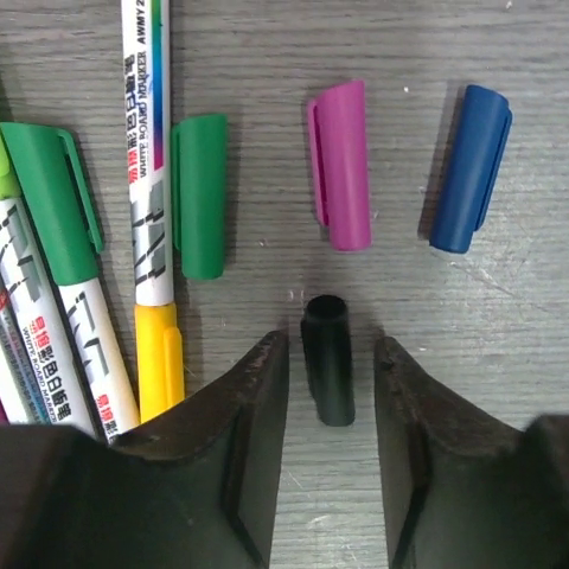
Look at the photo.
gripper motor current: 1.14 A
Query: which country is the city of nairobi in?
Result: kenya
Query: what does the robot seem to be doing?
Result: picking up a marker cap
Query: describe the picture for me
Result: a dark gripper is positioned around a small black cap on a grey wood-grain table, with other colourful caps and whiteboard markers nearby.
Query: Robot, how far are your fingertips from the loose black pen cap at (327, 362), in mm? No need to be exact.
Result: Around 8 millimetres.
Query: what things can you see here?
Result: there are several whiteboard markers, some loose marker caps and a dark two-fingered gripper on a grey wood-grain surface.
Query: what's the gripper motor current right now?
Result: 1.14 A
